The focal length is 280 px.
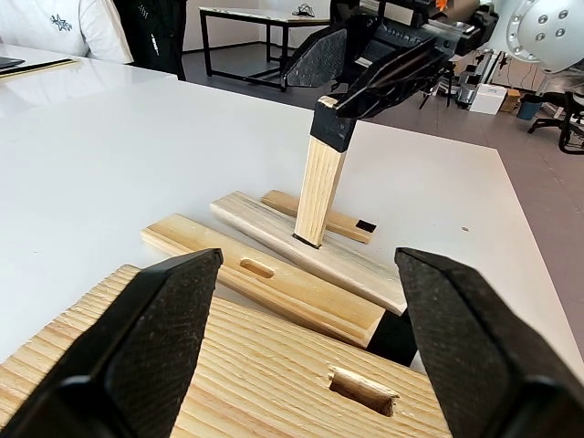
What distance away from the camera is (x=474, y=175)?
0.445 meters

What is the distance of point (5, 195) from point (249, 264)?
0.282 meters

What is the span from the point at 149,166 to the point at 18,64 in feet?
2.040

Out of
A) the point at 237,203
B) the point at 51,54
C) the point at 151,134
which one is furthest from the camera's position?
the point at 51,54

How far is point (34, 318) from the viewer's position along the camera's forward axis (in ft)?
0.641

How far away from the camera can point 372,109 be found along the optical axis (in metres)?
0.167

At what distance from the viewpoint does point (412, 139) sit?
53.1cm

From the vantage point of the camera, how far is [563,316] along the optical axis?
0.809ft

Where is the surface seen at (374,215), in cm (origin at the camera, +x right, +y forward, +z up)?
(8.9, 33.2, 2.6)

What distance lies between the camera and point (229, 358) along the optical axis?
0.551 ft

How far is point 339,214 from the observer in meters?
0.307

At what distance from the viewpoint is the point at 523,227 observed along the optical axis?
34.8cm

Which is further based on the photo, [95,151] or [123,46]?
[123,46]

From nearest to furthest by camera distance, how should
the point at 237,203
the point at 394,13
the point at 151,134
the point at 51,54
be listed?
the point at 394,13, the point at 237,203, the point at 151,134, the point at 51,54

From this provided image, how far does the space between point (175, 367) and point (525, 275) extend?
0.337 meters

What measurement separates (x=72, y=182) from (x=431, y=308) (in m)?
0.390

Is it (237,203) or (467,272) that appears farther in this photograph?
(237,203)

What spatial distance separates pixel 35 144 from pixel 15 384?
1.211 feet

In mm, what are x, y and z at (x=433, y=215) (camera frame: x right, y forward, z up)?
(165, 345, 27)

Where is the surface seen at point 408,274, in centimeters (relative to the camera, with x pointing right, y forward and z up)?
(3.4, 8.8, -1.2)

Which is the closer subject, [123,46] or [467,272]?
[467,272]

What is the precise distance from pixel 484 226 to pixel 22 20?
130.6 centimetres

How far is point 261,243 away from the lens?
27.1 cm
